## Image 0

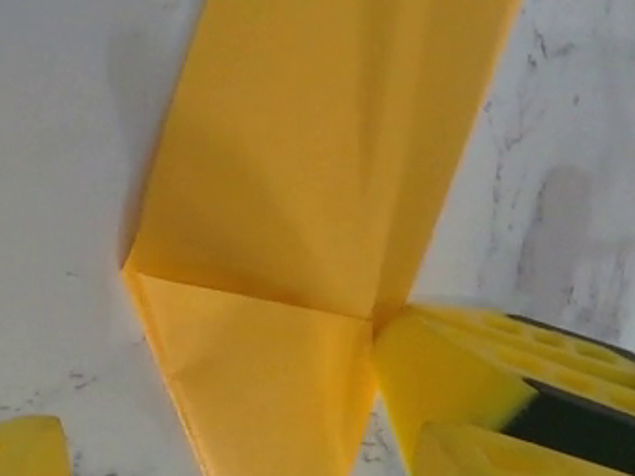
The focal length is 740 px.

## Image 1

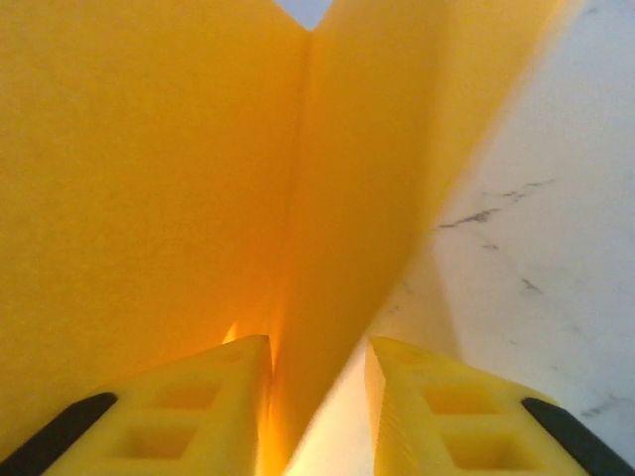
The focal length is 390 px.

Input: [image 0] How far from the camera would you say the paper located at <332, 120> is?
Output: 6.4 in
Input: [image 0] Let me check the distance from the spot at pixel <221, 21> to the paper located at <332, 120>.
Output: 1.6 in
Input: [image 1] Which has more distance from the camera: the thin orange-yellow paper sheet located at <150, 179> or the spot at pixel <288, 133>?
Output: the spot at pixel <288, 133>
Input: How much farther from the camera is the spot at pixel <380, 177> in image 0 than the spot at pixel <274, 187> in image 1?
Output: 2.8 in
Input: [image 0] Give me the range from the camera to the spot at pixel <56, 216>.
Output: 4.6 in
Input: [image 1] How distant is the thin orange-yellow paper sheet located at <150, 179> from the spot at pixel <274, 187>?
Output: 1.5 in
